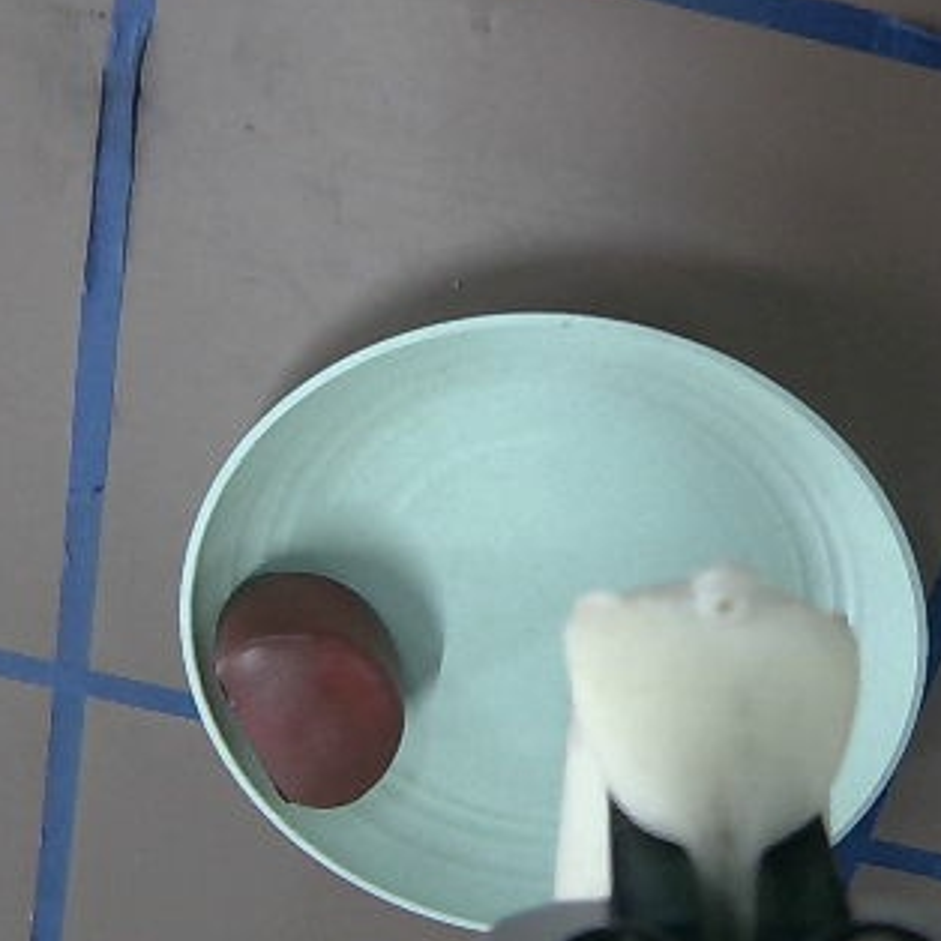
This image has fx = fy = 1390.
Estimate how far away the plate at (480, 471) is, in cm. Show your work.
Real size ~ 19.4 cm
Edge pixels: (196, 696), (891, 512)
Size in pixels = sqrt((891 - 196)**2 + (696 - 512)**2) = 719 px
Depth = focal length * real size / size in pixels = 1390 * 19.4 / 719 = 37.5 cm
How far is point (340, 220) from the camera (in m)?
0.350
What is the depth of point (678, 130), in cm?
33.7
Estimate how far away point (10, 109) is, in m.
0.343
